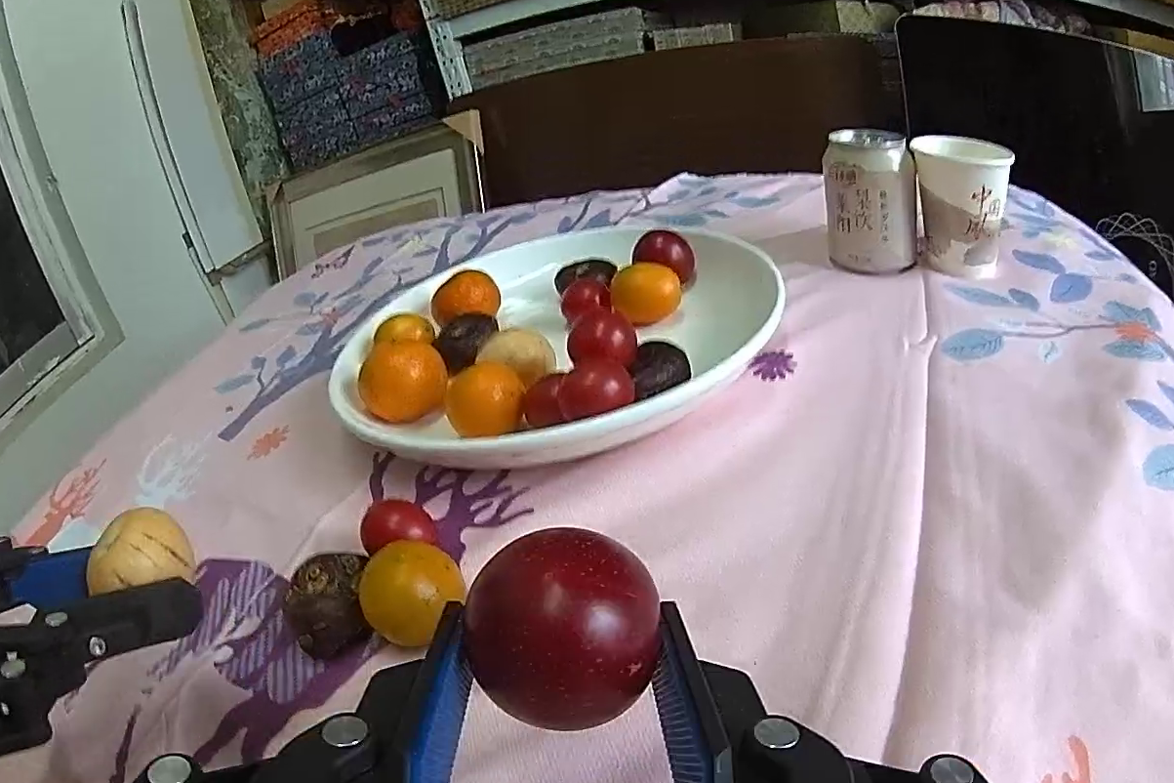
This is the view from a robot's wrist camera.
Suppose the paper cup gets carried past the dark red plum to its far side. Would it go right or left across the image? Return JSON. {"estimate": "left"}
A robot computes the horizontal offset from the dark wrinkled fruit at <326, 591> to the paper cup in image pixels, with x increasing rightward. Is that offset positive or negative? Return JSON. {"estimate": "positive"}
Under the rule 'ignore the dark wrinkled fruit at <326, 591> unless it is the farther of it and the dark red plum from the lens', is the dark wrinkled fruit at <326, 591> ignored? Return JSON. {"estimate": "no"}
Putting the dark wrinkled fruit at <326, 591> and the dark red plum in a lunchbox without changing their sideways order in the image, on which side does the dark red plum end up: right or left? Return JSON. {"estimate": "right"}
Using screen coordinates where y increases downward, is the dy needed to move a cursor from the paper cup to the dark wrinkled fruit at <326, 591> positive or negative? Return JSON. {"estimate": "positive"}
